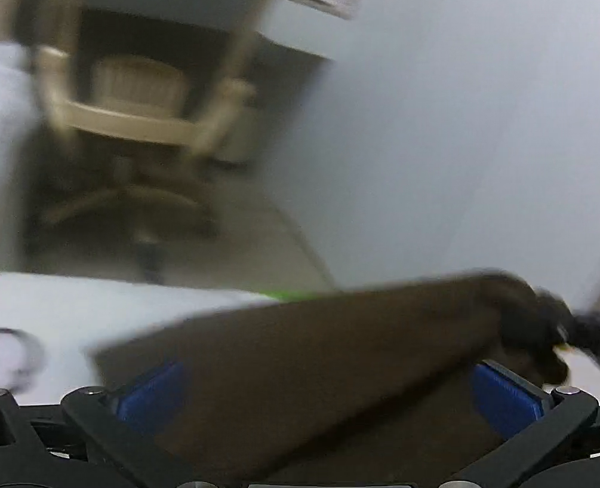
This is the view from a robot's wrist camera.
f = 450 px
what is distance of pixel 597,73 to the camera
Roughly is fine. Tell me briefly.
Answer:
Pixel 597,73 lies at roughly 67 cm from the camera.
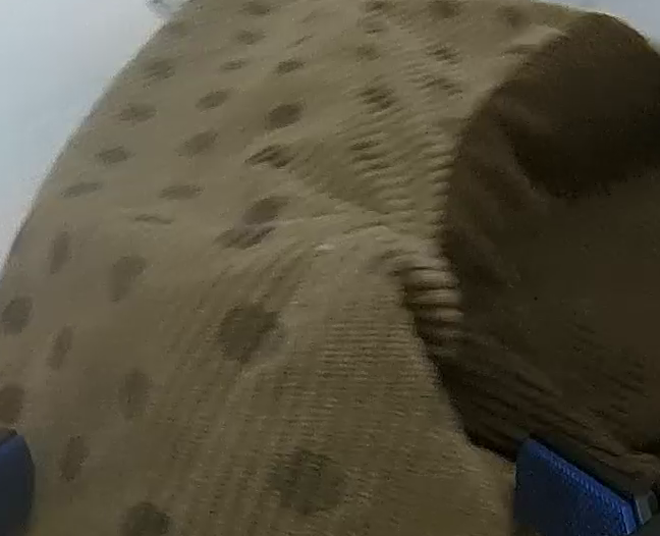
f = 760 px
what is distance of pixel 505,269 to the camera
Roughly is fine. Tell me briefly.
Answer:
Pixel 505,269 lies at roughly 17 cm from the camera.
